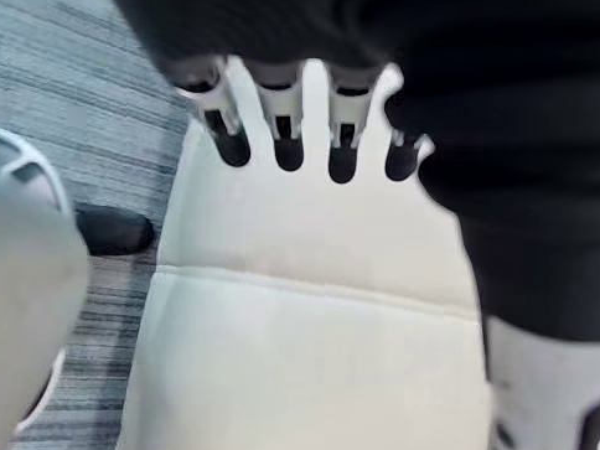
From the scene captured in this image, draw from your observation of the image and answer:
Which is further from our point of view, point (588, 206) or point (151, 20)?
point (151, 20)

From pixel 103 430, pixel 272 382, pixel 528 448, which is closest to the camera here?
pixel 528 448

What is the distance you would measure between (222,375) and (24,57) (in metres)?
0.544

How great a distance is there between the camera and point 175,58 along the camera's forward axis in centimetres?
9.4

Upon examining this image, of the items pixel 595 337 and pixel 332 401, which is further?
pixel 332 401

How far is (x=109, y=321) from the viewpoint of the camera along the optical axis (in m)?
0.562

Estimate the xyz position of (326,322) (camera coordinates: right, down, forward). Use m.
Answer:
(0.021, 0.075, 0.283)

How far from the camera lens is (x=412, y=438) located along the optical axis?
0.304m

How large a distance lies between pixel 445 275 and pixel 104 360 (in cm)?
48.8

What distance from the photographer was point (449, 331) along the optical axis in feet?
1.087

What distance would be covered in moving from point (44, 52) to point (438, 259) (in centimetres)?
60.1

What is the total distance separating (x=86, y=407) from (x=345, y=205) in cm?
48.9

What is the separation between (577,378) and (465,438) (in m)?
0.335

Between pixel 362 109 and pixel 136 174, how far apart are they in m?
0.527

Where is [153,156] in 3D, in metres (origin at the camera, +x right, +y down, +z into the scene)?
(-0.226, -0.105, 0.607)

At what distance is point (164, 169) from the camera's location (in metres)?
0.612

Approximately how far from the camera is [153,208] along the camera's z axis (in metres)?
0.600

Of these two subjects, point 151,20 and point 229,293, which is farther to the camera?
point 229,293

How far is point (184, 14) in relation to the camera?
0.076 meters

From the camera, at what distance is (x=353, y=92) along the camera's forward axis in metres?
0.133

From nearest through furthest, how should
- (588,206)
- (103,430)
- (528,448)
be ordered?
1. (588,206)
2. (528,448)
3. (103,430)

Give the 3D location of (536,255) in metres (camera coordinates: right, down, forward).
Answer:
(0.036, 0.005, 0.053)

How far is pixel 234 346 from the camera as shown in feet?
0.902
